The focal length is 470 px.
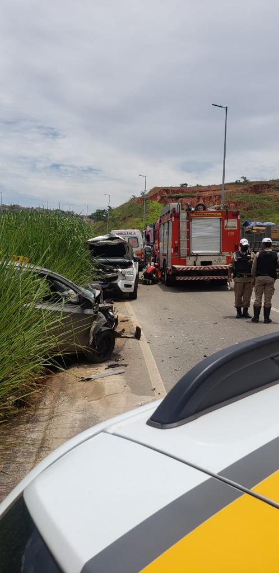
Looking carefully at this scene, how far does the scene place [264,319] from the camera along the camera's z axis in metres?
10.4

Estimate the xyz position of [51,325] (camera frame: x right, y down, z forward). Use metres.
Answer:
(-1.08, 0.49, 5.79)

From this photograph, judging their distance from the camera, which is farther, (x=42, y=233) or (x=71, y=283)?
(x=42, y=233)

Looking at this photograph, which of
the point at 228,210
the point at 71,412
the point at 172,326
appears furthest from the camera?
the point at 228,210

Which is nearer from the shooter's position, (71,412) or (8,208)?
(71,412)

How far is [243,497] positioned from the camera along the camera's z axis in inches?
41.4

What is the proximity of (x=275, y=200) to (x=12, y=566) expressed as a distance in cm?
7925

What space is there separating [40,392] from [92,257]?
28.9ft

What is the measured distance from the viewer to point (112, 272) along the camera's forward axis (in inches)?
544

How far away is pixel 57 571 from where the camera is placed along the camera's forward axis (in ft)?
3.34

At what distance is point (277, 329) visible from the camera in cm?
924

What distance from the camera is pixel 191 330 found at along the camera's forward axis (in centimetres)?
926

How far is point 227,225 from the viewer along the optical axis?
53.8ft

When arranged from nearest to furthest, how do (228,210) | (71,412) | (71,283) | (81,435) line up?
(81,435) < (71,412) < (71,283) < (228,210)

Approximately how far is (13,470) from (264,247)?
8.07 m

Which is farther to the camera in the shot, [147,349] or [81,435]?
[147,349]

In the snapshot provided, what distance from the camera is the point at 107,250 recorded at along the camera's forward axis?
1524 centimetres

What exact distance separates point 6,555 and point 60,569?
311 mm

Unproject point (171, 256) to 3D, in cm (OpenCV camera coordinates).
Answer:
(113, -107, 1647)

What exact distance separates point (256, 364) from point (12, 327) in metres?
3.23

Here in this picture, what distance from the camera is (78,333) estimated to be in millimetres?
6477

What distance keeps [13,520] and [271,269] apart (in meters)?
9.58

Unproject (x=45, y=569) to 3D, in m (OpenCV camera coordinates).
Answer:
(-0.21, 0.63, 1.05)
